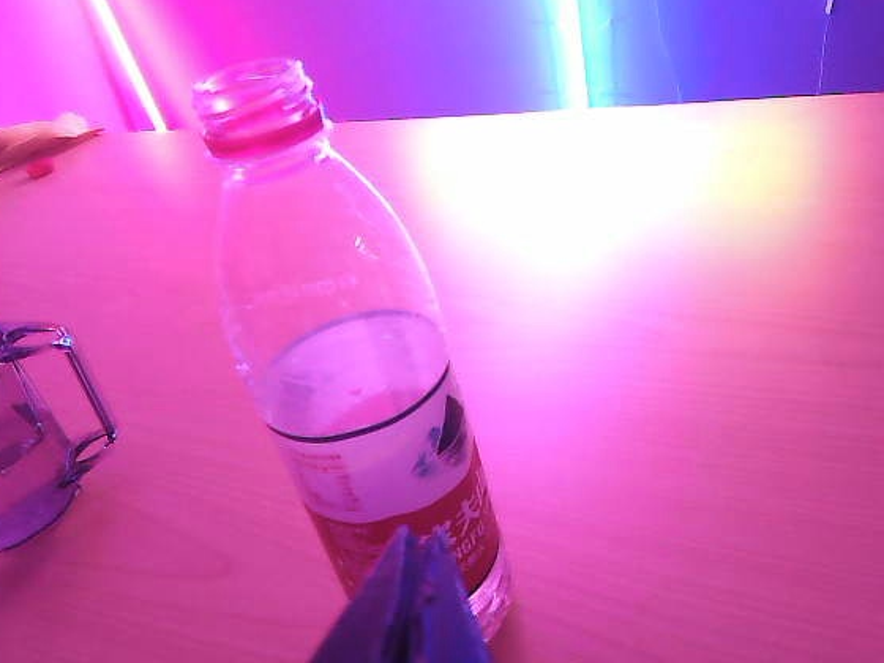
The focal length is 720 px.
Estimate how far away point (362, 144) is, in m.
0.841
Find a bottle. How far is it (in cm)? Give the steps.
Position in the image: (332, 324)
Edge pixels: (250, 389), (441, 325)
Apparent size = sqrt((441 - 250)^2 + (389 - 325)^2) = 201 px
Physical size ≈ 6.1 cm
Depth = focal length * physical size / apparent size = 720 * 6.1 / 201 = 21.9 cm
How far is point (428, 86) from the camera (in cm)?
219.9
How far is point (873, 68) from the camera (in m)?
1.786
